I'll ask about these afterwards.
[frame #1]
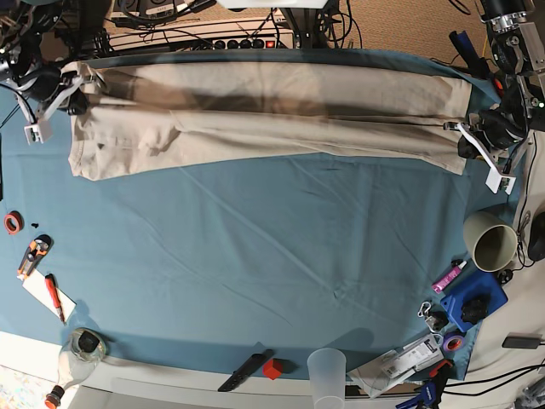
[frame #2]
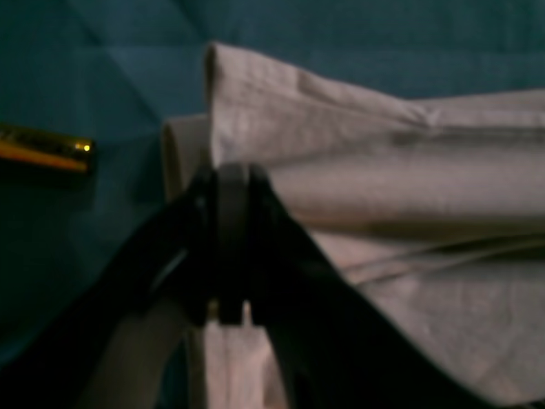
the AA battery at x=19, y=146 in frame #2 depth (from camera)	5 inches
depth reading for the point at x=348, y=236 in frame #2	6 inches
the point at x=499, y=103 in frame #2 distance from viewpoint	7 inches
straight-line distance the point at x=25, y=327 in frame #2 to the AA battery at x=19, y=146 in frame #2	3 inches
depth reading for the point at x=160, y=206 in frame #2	6 inches
